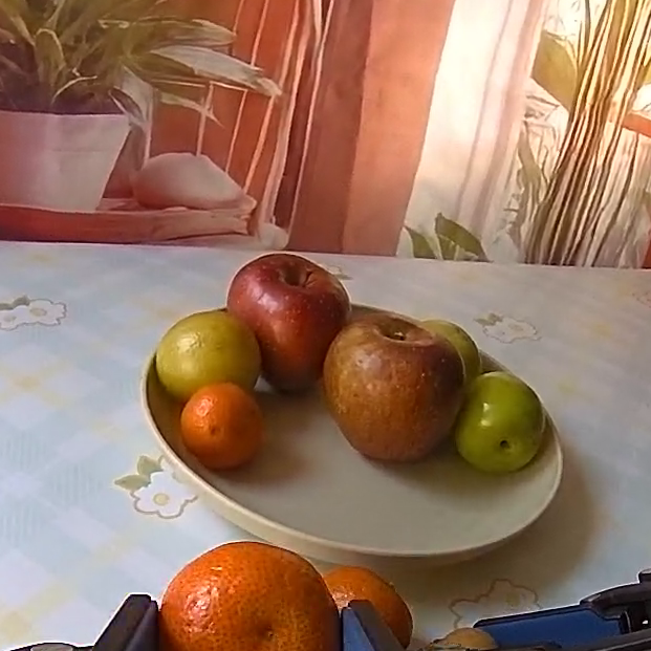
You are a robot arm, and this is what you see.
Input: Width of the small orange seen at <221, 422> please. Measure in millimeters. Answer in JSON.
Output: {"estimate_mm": 34}
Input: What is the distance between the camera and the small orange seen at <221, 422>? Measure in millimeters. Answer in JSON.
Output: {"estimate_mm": 321}
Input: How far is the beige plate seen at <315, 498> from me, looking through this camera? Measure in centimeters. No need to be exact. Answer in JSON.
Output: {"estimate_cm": 33}
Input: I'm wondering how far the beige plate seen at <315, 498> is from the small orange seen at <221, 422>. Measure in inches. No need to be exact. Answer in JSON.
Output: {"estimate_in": 2}
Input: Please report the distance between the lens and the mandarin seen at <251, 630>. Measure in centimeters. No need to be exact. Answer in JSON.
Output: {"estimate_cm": 14}
